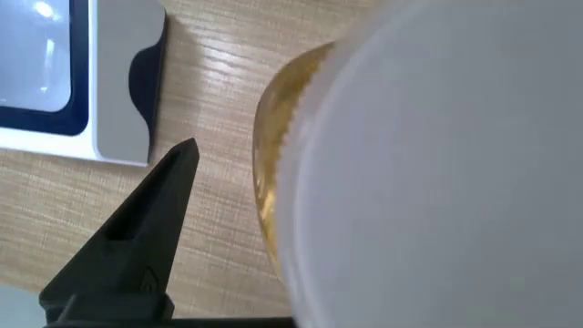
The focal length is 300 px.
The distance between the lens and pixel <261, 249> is 20.0 centimeters.
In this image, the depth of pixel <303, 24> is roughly 20.0 centimeters.
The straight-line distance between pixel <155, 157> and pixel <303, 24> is 13.6 centimeters.
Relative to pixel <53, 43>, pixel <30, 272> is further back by 7.1 centimeters.
